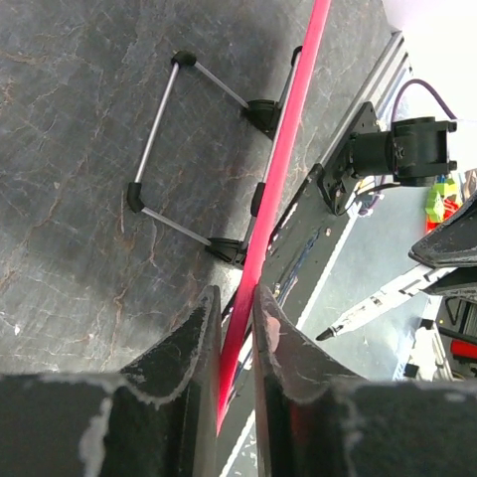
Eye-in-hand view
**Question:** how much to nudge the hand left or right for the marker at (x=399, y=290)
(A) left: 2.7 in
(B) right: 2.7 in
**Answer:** B

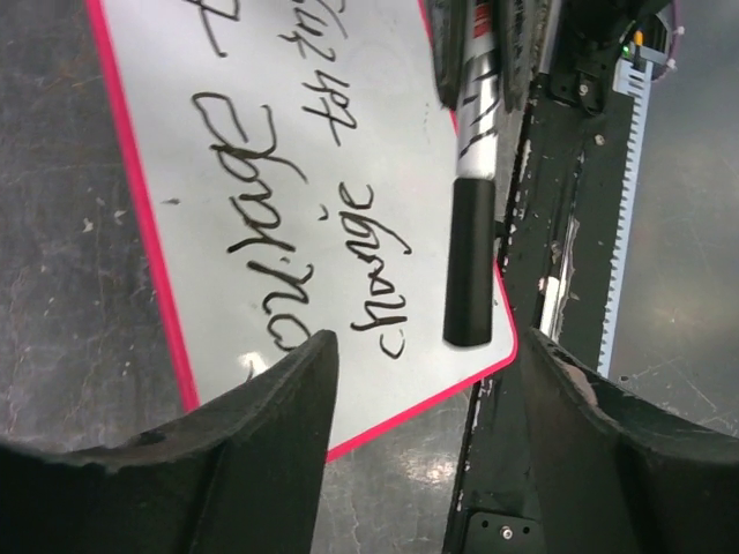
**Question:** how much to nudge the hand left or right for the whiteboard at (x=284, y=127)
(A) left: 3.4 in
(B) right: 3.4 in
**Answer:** A

